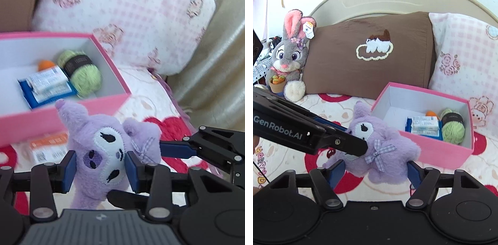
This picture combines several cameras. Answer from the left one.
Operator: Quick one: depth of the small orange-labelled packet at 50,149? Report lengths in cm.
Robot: 35.1 cm.
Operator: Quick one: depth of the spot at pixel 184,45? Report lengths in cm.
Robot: 67.8 cm.
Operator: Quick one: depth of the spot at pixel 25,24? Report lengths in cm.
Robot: 36.4 cm.
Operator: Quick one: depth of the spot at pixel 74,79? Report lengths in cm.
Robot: 44.5 cm.
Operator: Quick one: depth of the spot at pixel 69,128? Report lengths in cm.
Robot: 15.4 cm.
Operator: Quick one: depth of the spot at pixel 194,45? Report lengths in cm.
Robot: 72.6 cm.
